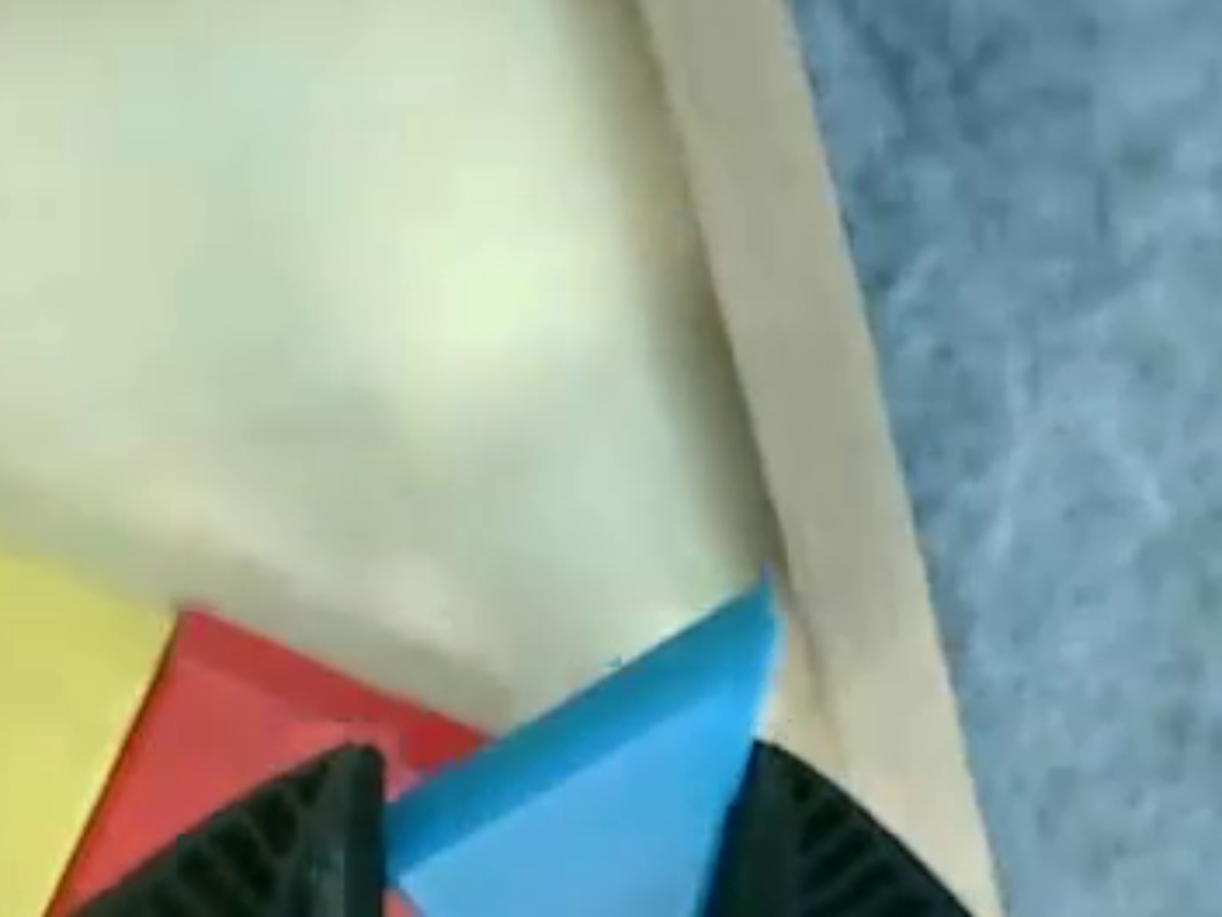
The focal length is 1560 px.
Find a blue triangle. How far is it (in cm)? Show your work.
Position in the image: (560, 849)
Endpoints: (432, 780), (714, 856)
Size in the image = √((714 - 432)² + (856 - 780)²) = 292 px
Real size ≈ 2.1 cm
Depth = focal length × real size / size in the image = 1560 × 2.1 / 292 = 11.2 cm
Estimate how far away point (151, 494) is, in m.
0.128
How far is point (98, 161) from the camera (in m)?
0.116
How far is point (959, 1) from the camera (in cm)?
11.2
